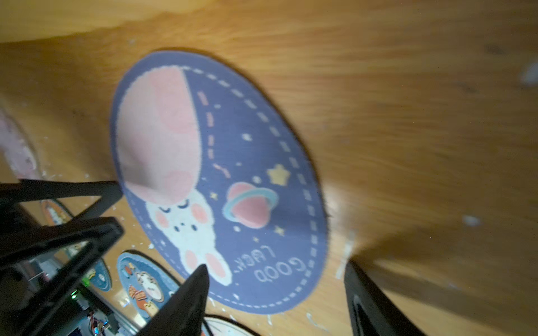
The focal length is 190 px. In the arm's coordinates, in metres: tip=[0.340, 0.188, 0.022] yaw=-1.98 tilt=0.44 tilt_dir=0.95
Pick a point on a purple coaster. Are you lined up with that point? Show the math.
Purple coaster: pixel (233, 175)
Spot straight below the gripper: (282, 251)
Offset right in the picture: about -0.030 m
Offset up in the picture: about 0.039 m
Picture right, in the arm's axes = (cos(yaw), sin(yaw)) = (cos(-1.98), sin(-1.98)) = (-0.398, -0.917)
Picture up, in the arm's axes = (-sin(yaw), cos(yaw)) = (0.917, -0.398)
Move = offset right * picture right + offset up * picture up = -0.030 * (-0.398, -0.917) + 0.039 * (0.917, -0.398) = (0.048, 0.012) m
Goal = tip + move = (0.340, 0.188) + (0.048, 0.012) = (0.388, 0.200) m
Length of the move = sqrt(0.048^2 + 0.012^2) = 0.049 m
Lined up (within 0.02 m)? 0.049 >= 0.02, so no
